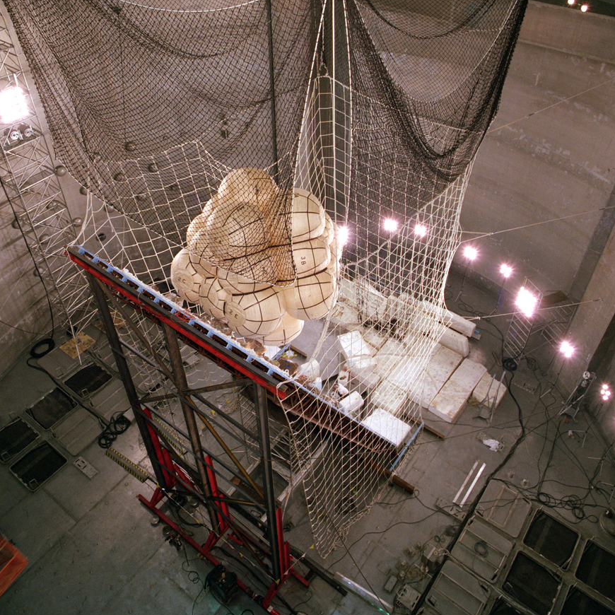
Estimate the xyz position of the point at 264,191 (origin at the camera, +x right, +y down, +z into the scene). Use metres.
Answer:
(-0.30, -0.82, 3.73)

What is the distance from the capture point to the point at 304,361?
638 cm

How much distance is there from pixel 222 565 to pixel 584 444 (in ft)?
13.6

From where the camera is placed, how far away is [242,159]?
272 inches

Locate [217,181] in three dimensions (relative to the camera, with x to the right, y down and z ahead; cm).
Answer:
(-101, -142, 593)

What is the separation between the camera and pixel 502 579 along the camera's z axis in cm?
508

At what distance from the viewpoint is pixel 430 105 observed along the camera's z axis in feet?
17.9

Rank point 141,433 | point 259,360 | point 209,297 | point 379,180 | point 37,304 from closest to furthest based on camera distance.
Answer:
point 259,360 → point 209,297 → point 141,433 → point 379,180 → point 37,304

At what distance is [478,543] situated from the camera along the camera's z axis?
5.29 meters

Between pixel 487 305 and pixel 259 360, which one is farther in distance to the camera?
pixel 487 305

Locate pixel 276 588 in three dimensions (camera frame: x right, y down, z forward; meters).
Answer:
(-0.27, 2.44, 4.71)

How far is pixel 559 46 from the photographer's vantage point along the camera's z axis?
16.9 ft

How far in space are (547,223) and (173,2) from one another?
16.6 feet

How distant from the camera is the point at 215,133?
646 cm

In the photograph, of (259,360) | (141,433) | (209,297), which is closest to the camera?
(259,360)

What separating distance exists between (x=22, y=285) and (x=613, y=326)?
6.88 metres

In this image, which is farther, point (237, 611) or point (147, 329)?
point (147, 329)

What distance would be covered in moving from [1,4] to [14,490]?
4.96 m

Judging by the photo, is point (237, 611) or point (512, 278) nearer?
point (237, 611)

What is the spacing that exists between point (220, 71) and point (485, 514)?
5.77m

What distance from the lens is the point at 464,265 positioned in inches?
311

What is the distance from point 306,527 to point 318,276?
9.27 ft

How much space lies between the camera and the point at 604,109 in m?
5.24
